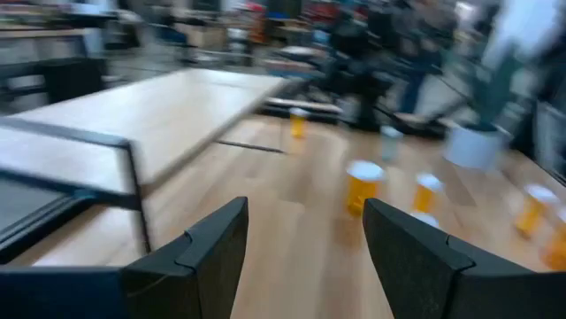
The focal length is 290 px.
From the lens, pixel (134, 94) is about 0.367 meters away.
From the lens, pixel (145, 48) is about 3.786 meters away.
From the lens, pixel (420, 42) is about 0.528 meters away.
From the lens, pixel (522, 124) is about 0.646 meters away.
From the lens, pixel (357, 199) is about 0.401 meters away.
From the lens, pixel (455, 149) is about 0.575 meters away.
